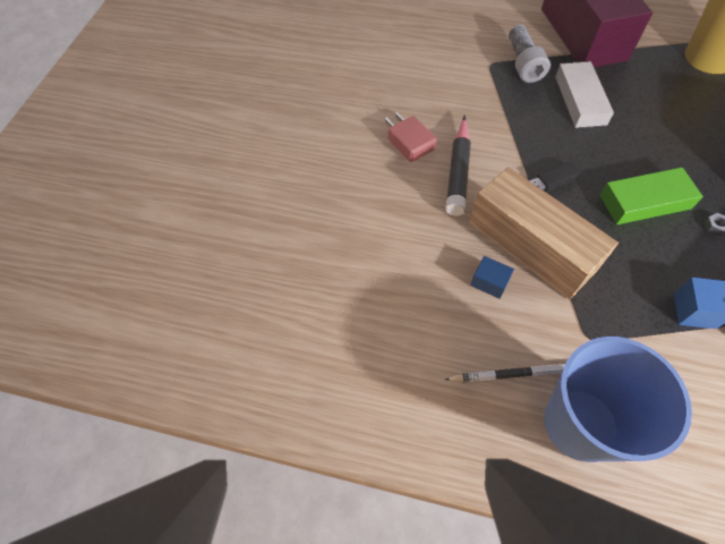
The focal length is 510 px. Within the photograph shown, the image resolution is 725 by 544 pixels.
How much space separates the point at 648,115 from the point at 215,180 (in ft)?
1.424

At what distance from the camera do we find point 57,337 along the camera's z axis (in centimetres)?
41.1

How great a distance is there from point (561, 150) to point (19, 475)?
1.238 m

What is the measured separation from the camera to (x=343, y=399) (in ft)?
1.248

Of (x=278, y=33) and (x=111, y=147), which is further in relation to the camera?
(x=278, y=33)

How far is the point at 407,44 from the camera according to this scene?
576 millimetres

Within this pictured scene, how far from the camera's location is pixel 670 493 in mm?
344

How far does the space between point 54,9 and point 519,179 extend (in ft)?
7.048

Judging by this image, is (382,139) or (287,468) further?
(287,468)

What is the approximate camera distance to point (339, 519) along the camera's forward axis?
1.038 metres

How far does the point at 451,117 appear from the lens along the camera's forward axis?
519mm

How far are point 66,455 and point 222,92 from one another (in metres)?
0.959

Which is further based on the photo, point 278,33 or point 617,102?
point 278,33

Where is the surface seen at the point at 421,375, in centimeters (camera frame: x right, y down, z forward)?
(4.5, 7.9, 38.8)

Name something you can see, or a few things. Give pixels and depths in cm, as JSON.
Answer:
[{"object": "plug", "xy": [410, 137], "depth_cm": 48.5}, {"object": "cup", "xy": [617, 404], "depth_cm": 35.8}, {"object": "marker", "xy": [459, 171], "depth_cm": 46.2}, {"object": "pencil", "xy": [508, 373], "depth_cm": 38.0}, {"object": "block", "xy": [492, 277], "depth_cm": 40.7}]

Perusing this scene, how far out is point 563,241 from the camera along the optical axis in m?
0.391

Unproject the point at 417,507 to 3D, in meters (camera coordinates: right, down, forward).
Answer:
(0.113, 0.482, 1.046)

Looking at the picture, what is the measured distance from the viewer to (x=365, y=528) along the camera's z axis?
1029mm
